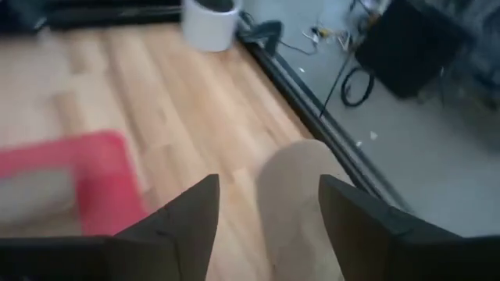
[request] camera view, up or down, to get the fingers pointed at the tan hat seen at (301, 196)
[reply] Down
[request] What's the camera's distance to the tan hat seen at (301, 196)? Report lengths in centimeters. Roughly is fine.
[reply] ~30cm
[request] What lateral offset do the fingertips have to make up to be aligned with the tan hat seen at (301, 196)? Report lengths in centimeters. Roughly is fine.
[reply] Right: 5cm
